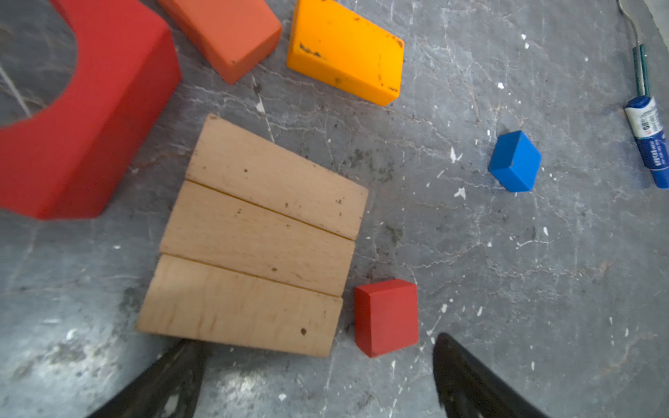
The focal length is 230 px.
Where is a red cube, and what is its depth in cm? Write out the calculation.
Pixel: (385, 314)
Edges: (354, 319), (418, 317)
Size in pixels = √((418 - 354)² + (319 - 317)²) = 64 px
Actual size ≈ 3.4 cm
Distance = focal length × actual size / size in pixels = 230 × 3.4 / 64 = 12.2 cm
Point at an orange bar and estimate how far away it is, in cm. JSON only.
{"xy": [344, 54], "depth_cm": 10.9}
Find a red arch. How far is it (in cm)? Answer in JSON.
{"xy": [91, 108], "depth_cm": 6.1}
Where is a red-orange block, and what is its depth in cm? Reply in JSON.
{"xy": [224, 29], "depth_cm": 8.7}
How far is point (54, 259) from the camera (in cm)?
8.0
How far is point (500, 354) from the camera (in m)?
0.177
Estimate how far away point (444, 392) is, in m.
0.086
